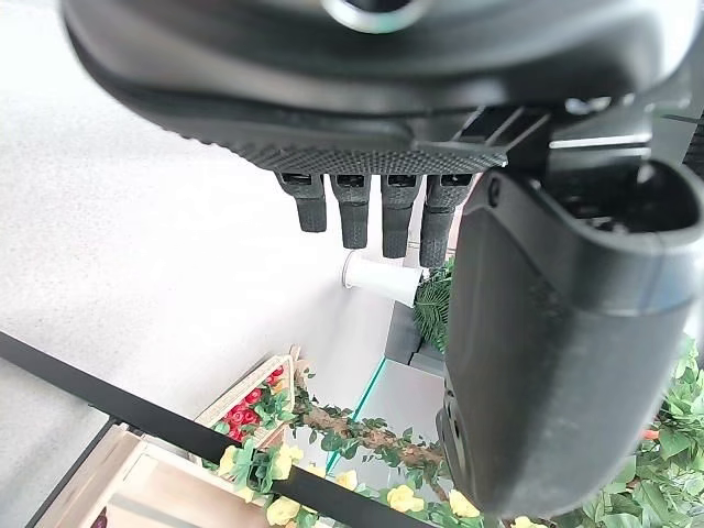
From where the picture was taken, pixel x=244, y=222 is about 994 millimeters away.
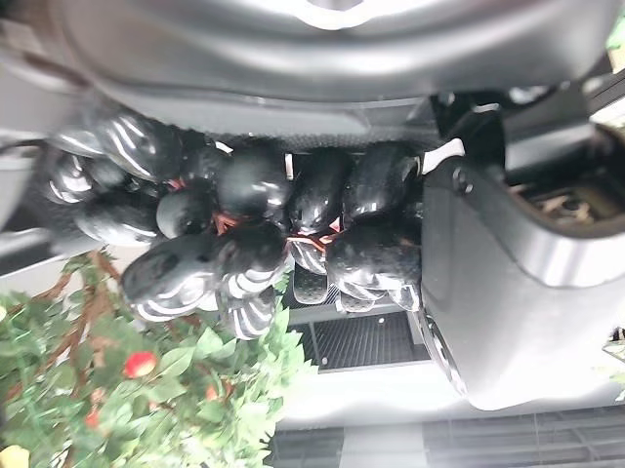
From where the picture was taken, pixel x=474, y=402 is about 79 millimeters away.
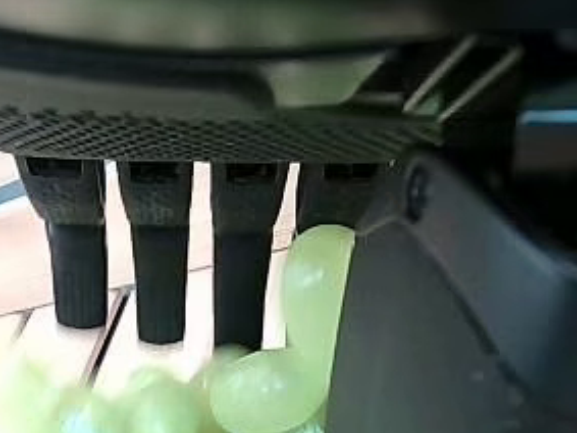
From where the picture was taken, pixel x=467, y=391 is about 57 millimeters away.
